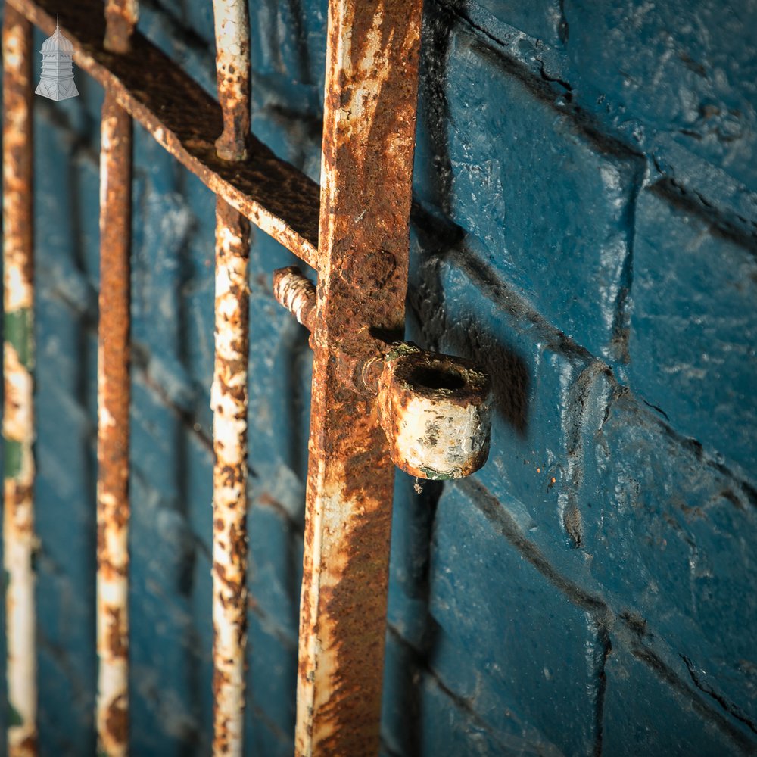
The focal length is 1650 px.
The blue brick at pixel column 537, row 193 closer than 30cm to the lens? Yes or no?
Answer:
No.
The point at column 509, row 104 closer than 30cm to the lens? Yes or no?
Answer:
No.
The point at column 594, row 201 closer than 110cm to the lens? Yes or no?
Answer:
Yes.
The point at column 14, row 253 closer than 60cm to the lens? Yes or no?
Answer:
No.
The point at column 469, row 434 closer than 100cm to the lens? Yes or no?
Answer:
Yes.
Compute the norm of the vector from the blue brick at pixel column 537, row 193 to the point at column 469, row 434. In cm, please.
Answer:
Around 11.1cm.
